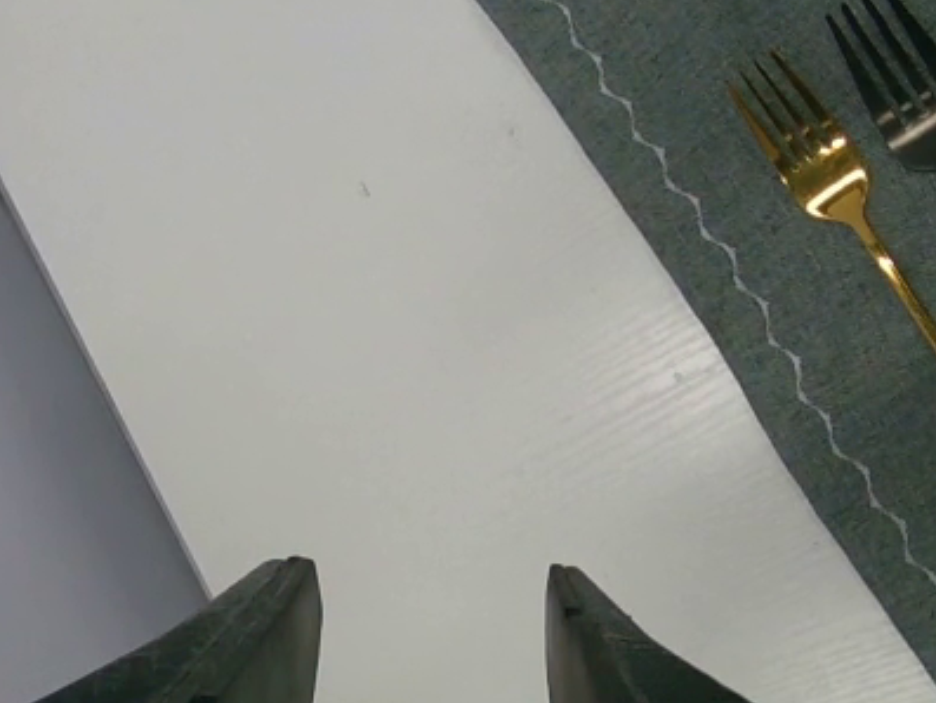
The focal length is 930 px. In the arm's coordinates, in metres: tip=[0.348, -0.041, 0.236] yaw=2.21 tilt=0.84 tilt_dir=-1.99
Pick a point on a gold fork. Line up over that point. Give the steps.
Gold fork: pixel (819, 166)
Going straight down, the gripper lands at: (740, 424)
Error right in the image ≈ 0.022 m
Error up in the image ≈ 0.090 m
Image right, in the arm's axes = (cos(yaw), sin(yaw)) = (cos(2.21), sin(2.21)) = (-0.597, 0.803)
Image up, in the arm's axes = (-sin(yaw), cos(yaw)) = (-0.803, -0.597)
Move = error right × image right + error up × image up = 0.022 × (-0.597, 0.803) + 0.090 × (-0.803, -0.597) = (-0.085, -0.036) m
New position = tip + move = (0.348, -0.041) + (-0.085, -0.036) = (0.263, -0.077) m
Distance to move = √((-0.085)² + (-0.036)²) = 0.092 m
Lined up before moving (within 0.02 m)? 0.092 ≥ 0.02, so no
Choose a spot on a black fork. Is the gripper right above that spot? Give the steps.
Black fork: pixel (925, 112)
Going straight down, the gripper lands at: (740, 424)
Error right in the image ≈ 0.053 m
Error up in the image ≈ 0.104 m
Image right, in the arm's axes = (cos(yaw), sin(yaw)) = (cos(2.21), sin(2.21)) = (-0.597, 0.803)
Image up, in the arm's axes = (-sin(yaw), cos(yaw)) = (-0.803, -0.597)
Move = error right × image right + error up × image up = 0.053 × (-0.597, 0.803) + 0.104 × (-0.803, -0.597) = (-0.115, -0.020) m
New position = tip + move = (0.348, -0.041) + (-0.115, -0.020) = (0.233, -0.061) m
Distance to move = √((-0.115)² + (-0.020)²) = 0.117 m
Lined up (within 0.02 m)? 0.117 ≥ 0.02, so no
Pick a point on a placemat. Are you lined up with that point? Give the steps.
Placemat: pixel (637, 5)
Going straight down, the gripper lands at: (740, 424)
Error right in the image ≈ -0.044 m
Error up in the image ≈ 0.149 m
Image right, in the arm's axes = (cos(yaw), sin(yaw)) = (cos(2.21), sin(2.21)) = (-0.597, 0.803)
Image up, in the arm's axes = (-sin(yaw), cos(yaw)) = (-0.803, -0.597)
Move = error right × image right + error up × image up = -0.044 × (-0.597, 0.803) + 0.149 × (-0.803, -0.597) = (-0.093, -0.124) m
New position = tip + move = (0.348, -0.041) + (-0.093, -0.124) = (0.255, -0.165) m
Distance to move = √((-0.093)² + (-0.124)²) = 0.155 m
Lined up (within 0.02 m)? 0.155 ≥ 0.02, so no
